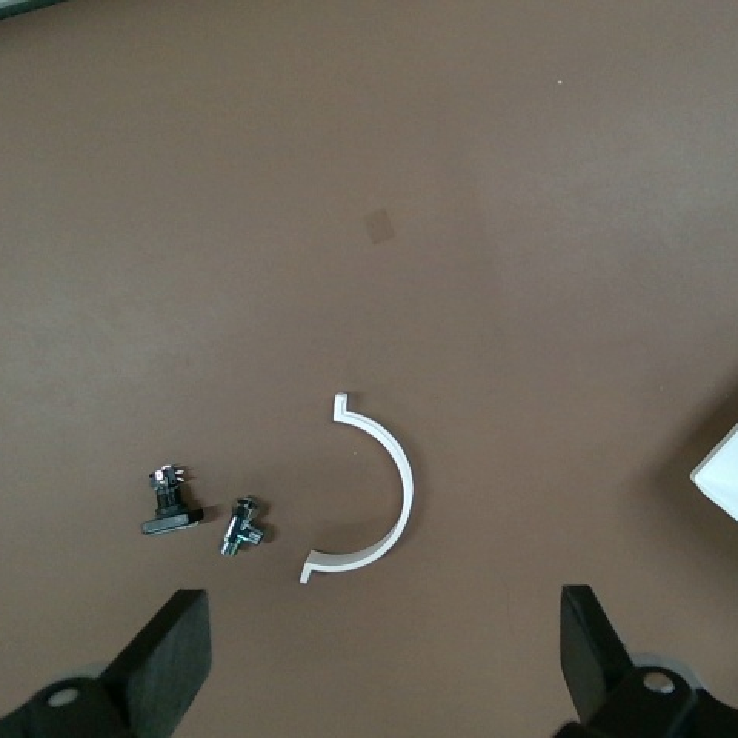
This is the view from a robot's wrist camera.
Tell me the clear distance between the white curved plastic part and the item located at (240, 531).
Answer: About 48 mm
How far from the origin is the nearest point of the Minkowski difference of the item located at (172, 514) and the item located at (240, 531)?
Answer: About 28 mm
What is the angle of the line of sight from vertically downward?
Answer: About 10°
